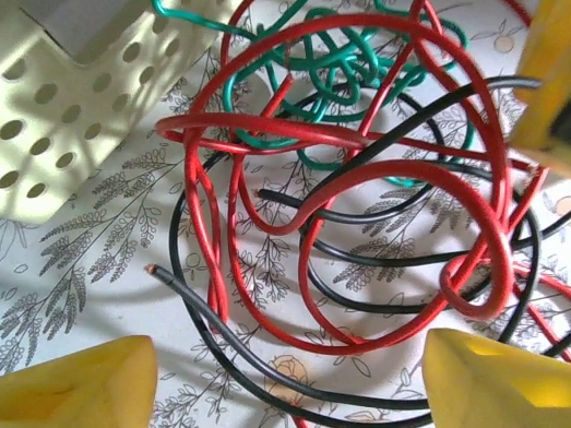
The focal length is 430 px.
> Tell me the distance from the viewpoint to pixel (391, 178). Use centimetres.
16.5 cm
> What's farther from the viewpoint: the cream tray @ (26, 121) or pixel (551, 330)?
pixel (551, 330)
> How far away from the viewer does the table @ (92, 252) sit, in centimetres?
17.1 cm
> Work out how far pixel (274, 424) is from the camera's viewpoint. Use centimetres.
15.4 cm
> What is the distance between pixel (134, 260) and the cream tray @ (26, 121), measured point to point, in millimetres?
66 mm
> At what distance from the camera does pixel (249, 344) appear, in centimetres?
16.0 cm
